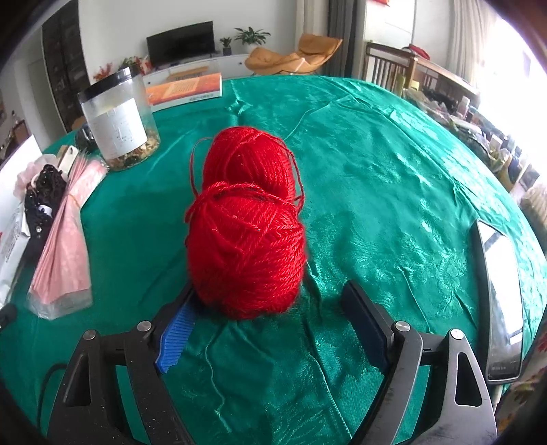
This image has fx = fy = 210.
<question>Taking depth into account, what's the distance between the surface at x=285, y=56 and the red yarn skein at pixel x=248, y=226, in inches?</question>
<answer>73 in</answer>
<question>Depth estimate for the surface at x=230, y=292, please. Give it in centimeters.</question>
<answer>8 cm</answer>
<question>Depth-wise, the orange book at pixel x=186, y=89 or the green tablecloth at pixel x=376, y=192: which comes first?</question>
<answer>the green tablecloth</answer>
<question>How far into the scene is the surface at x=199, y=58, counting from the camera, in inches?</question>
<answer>74 in</answer>
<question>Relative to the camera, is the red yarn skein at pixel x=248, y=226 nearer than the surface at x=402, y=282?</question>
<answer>yep</answer>
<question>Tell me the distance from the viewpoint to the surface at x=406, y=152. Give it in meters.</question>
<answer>0.22 m</answer>
